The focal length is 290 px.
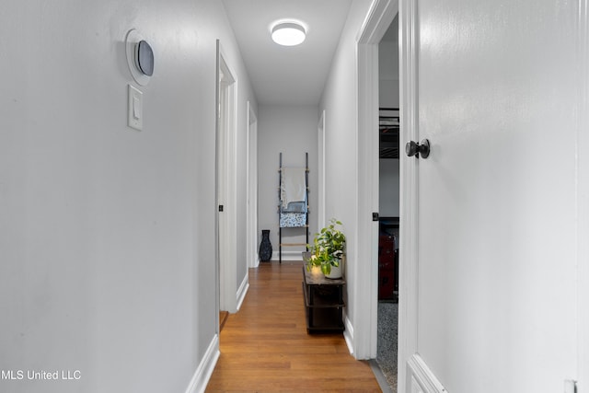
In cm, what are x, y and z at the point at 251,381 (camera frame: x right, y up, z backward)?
(-25, -108, -171)

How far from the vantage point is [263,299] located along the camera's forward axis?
3.00 metres

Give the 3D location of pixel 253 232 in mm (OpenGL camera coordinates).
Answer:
(-612, -536, -4383)

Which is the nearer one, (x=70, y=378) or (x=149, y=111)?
(x=70, y=378)

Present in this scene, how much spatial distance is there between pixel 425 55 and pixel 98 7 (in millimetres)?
951

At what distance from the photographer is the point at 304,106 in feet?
15.6

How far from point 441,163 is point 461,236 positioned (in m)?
0.22

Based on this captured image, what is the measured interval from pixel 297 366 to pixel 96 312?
1432 millimetres

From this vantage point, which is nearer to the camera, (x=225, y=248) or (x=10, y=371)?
(x=10, y=371)

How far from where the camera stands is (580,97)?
1.42ft

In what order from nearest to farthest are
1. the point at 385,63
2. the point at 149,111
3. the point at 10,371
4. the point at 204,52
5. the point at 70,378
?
1. the point at 10,371
2. the point at 70,378
3. the point at 149,111
4. the point at 204,52
5. the point at 385,63

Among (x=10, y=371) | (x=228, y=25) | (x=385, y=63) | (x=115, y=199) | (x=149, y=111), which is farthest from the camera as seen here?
(x=385, y=63)

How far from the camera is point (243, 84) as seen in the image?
3172mm

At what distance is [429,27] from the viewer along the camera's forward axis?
0.91 meters

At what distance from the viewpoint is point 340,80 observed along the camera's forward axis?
8.45 feet

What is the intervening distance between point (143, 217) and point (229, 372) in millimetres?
1272

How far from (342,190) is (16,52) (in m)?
2.13

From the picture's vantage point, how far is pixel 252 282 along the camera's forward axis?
3.58 meters

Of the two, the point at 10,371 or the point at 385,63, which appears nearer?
the point at 10,371

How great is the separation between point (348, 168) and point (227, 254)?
132 cm

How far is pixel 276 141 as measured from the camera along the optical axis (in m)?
4.73

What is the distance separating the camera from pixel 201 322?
5.43 feet

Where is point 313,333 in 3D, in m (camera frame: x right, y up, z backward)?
(0.15, -1.07, -2.29)
